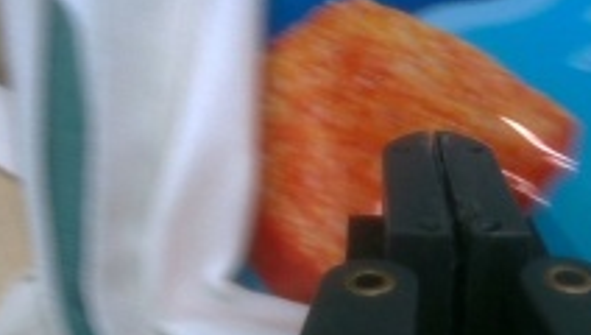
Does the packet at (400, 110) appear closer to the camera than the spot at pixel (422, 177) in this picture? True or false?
False

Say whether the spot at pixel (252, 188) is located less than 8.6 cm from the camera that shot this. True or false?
False

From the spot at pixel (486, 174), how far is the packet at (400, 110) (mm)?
46

